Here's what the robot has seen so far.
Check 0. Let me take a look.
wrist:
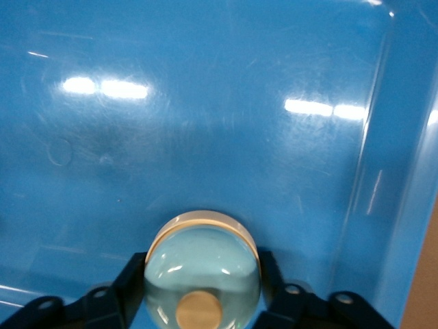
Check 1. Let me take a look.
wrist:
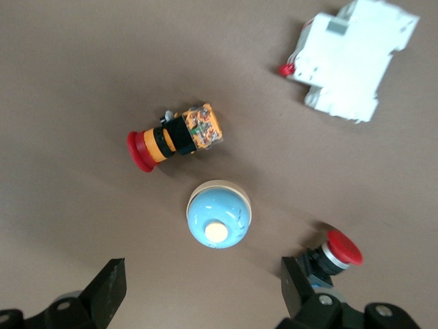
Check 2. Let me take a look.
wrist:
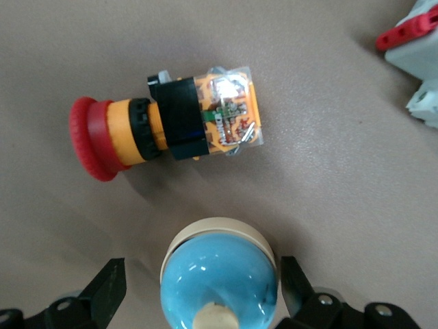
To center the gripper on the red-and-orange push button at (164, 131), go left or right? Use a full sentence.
For alignment with the red-and-orange push button at (164, 131), the direction of travel is left.
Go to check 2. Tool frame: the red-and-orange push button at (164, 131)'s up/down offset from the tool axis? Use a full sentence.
In the end effector's frame, the red-and-orange push button at (164, 131)'s up/down displacement from the approach line is 80 mm up.
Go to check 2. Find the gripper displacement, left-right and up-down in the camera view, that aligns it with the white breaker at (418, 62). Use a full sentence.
The gripper is lined up with the white breaker at (418, 62) once it moves 95 mm right and 109 mm up.
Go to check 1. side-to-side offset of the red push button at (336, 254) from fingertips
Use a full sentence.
To line the gripper up with the red push button at (336, 254), it needs to move 116 mm right.
